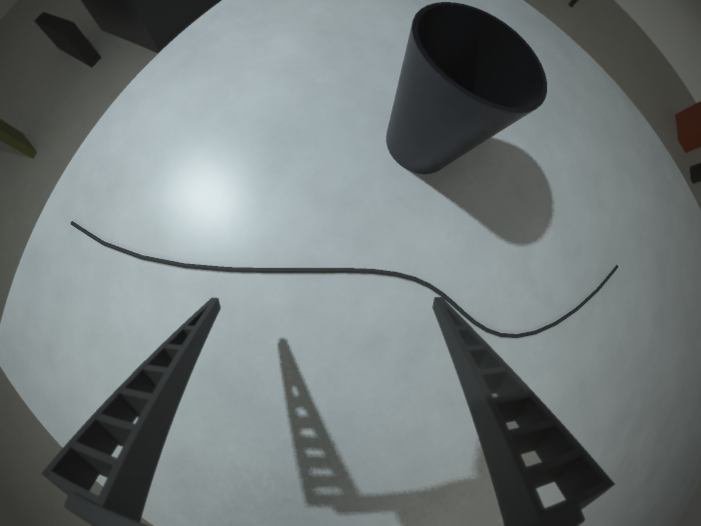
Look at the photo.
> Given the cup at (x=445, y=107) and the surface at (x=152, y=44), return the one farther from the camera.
The surface at (x=152, y=44).
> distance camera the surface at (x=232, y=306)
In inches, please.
About 8.1 in.
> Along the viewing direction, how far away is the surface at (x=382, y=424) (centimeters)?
About 20.8 cm.
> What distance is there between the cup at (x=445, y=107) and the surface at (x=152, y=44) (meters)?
About 1.500 m.
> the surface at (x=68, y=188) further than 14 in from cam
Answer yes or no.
No.
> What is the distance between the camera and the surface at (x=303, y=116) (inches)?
About 8.8 in.
